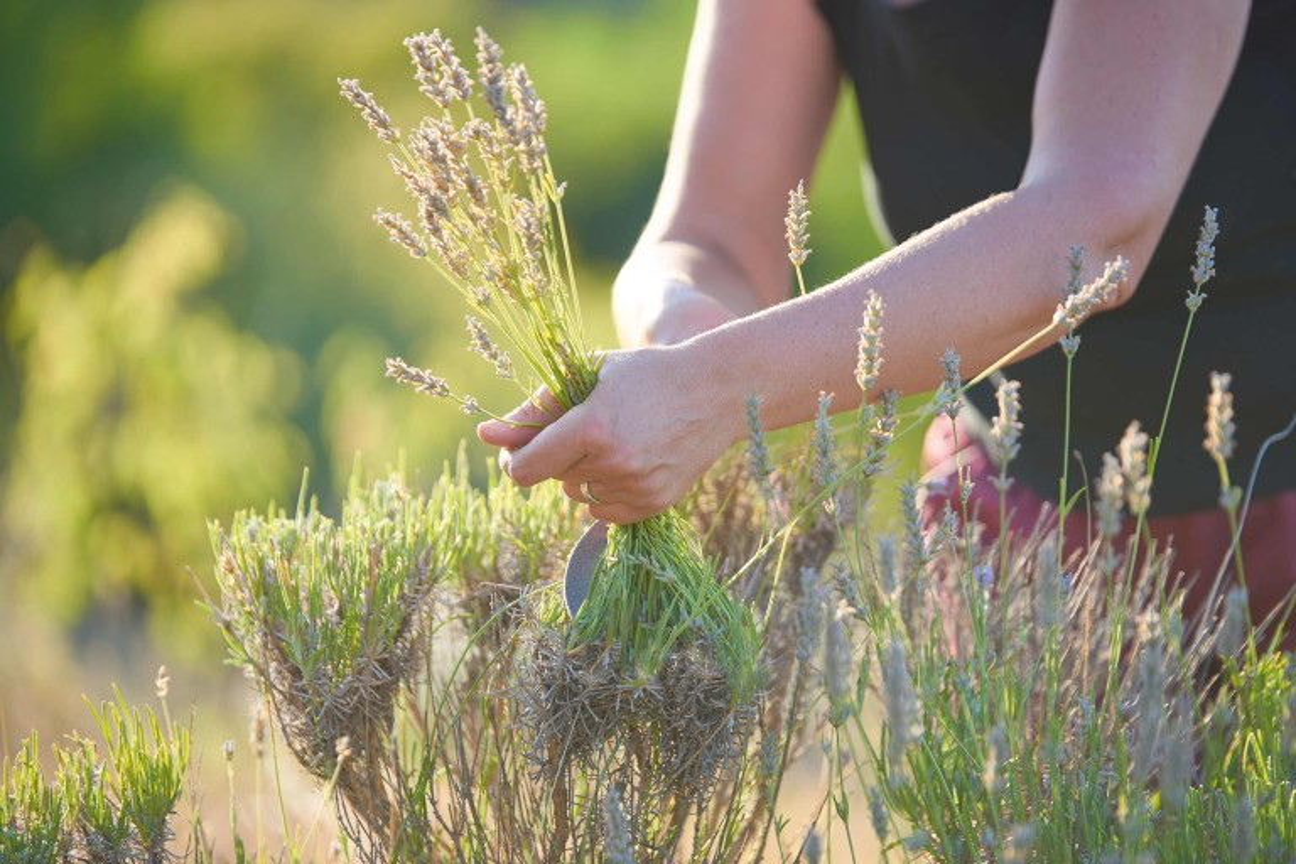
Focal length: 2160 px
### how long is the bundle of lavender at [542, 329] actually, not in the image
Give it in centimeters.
Somewhere around 40.0 cm.

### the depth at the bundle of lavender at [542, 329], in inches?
45.2 in or so.

